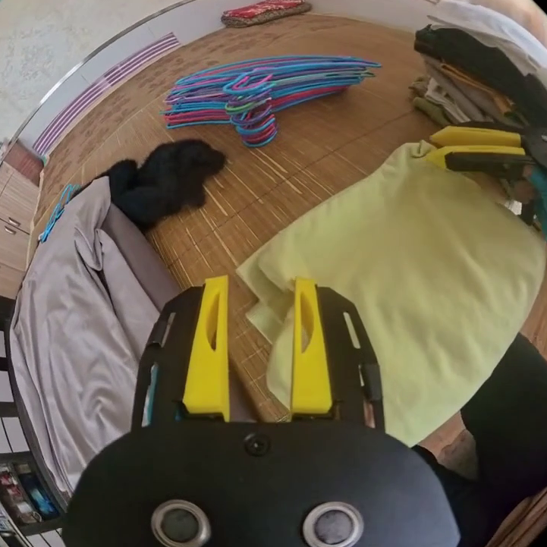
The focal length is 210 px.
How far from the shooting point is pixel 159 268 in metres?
0.300

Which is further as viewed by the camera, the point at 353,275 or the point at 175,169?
the point at 175,169

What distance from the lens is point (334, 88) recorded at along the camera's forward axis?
38.0 centimetres

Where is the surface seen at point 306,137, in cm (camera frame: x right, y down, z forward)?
(6.8, -26.7, 37.3)

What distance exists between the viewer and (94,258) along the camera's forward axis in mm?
274

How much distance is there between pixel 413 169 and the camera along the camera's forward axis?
0.258m

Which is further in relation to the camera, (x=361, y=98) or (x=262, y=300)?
(x=361, y=98)

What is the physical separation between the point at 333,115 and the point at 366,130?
0.083 metres

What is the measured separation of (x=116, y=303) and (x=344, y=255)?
32.8cm

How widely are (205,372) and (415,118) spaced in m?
0.602

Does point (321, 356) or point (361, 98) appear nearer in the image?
point (321, 356)

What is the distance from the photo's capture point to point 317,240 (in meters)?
0.243

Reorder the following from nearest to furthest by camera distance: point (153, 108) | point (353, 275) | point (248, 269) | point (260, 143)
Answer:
point (353, 275) → point (248, 269) → point (260, 143) → point (153, 108)

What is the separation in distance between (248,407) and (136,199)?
379 mm

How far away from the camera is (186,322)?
8.8 cm

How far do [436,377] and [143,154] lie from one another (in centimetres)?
73.7

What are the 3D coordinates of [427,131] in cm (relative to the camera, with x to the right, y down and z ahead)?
(34.1, -31.1, 33.9)

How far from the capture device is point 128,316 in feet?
0.866

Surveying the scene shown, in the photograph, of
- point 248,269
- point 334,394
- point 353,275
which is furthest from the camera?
point 248,269

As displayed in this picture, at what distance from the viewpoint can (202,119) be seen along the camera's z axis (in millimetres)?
434

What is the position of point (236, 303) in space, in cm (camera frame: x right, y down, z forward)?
(-5.1, 4.2, 29.1)

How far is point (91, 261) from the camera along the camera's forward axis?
0.269 metres
